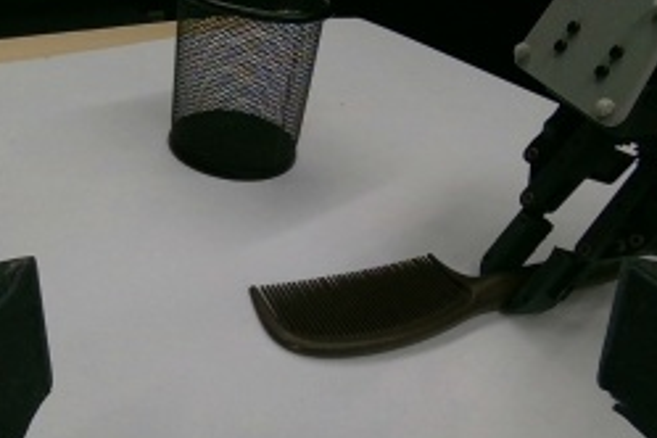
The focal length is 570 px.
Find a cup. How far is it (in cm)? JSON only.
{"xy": [251, 11], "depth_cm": 28.1}
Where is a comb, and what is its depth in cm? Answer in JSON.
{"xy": [360, 312], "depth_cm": 26.7}
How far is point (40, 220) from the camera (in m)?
0.285
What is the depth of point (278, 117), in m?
0.329
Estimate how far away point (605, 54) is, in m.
0.201
